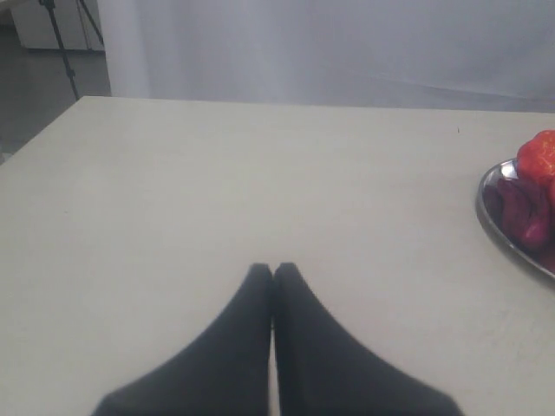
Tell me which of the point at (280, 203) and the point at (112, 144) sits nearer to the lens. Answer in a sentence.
The nearer one is the point at (280, 203).
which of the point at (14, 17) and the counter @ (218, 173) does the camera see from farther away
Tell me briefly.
Probably the point at (14, 17).
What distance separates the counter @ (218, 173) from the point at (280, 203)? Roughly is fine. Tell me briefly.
Around 0.09 m, point to point.
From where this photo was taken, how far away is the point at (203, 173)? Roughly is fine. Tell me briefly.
0.51 m or so.
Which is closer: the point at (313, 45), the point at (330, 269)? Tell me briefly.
Closer: the point at (330, 269)
